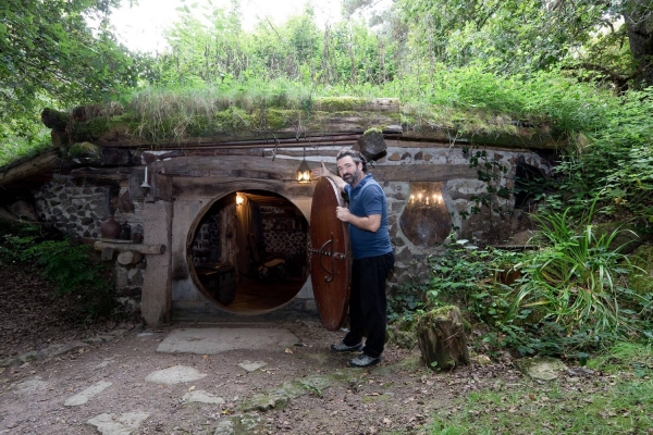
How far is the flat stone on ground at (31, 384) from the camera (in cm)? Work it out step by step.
Endpoints: (15, 392), (46, 381)
Real size ≈ 27.2 cm
Size in pixels = √((46 - 15)² + (392 - 381)²) = 33 px
Focal length ≈ 410 px
Distance = focal length × real size / size in pixels = 410 × 27.2 / 33 = 337.9 cm
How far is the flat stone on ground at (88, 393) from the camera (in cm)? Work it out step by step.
Endpoints: (67, 406), (110, 382)
Real size ≈ 36.9 cm
Size in pixels = √((110 - 67)² + (406 - 382)²) = 49 px
Distance = focal length × real size / size in pixels = 410 × 36.9 / 49 = 308.8 cm
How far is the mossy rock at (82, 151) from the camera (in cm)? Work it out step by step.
Endpoints: (67, 153), (101, 152)
Real size ≈ 37.8 cm
Size in pixels = √((101 - 67)² + (153 - 152)²) = 34 px
Distance = focal length × real size / size in pixels = 410 × 37.8 / 34 = 455.8 cm
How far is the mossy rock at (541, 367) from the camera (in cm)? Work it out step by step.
Endpoints: (518, 367), (567, 367)
Real size ≈ 34.2 cm
Size in pixels = 567 - 518 = 49 px
Distance = focal length × real size / size in pixels = 410 × 34.2 / 49 = 286.2 cm
